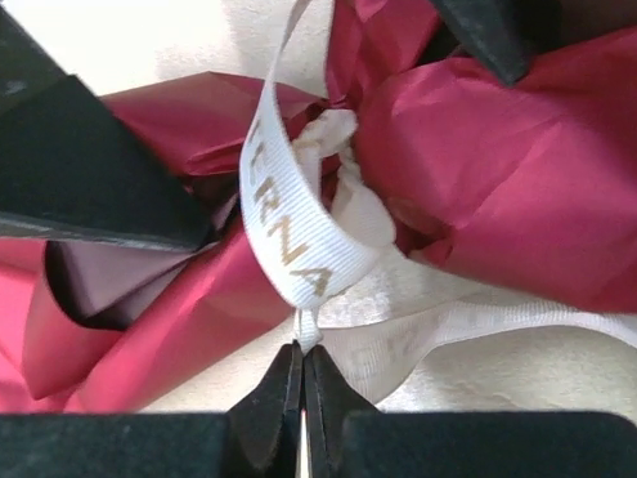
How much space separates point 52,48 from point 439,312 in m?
0.215

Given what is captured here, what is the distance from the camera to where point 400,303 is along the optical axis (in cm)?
17.4

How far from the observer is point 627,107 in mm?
106

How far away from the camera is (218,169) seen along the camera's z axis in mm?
149

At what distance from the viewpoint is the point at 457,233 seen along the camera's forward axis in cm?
12.1

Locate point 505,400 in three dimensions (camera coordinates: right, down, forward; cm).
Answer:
(5.3, 4.6, 16.1)

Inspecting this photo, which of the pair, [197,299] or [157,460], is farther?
[197,299]

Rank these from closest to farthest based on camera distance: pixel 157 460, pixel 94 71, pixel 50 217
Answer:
pixel 157 460 → pixel 50 217 → pixel 94 71

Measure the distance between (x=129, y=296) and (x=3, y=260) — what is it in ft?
0.166

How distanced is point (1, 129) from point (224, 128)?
0.174ft

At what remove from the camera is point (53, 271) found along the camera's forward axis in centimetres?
16.7

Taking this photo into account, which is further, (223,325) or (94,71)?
(94,71)

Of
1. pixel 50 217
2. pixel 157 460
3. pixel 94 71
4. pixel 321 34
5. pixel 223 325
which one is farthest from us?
pixel 94 71

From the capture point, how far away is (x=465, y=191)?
4.65 inches

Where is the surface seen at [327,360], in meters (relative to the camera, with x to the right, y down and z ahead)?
(0.002, 0.027, 0.125)

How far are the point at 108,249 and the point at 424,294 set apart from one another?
0.309 feet

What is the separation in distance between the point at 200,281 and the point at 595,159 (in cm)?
10.2

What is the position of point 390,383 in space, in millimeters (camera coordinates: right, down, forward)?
(20, 40, 158)

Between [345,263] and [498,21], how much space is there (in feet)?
0.176

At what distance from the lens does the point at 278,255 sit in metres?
0.118

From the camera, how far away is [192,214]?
0.151 m

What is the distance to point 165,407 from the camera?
0.739 ft
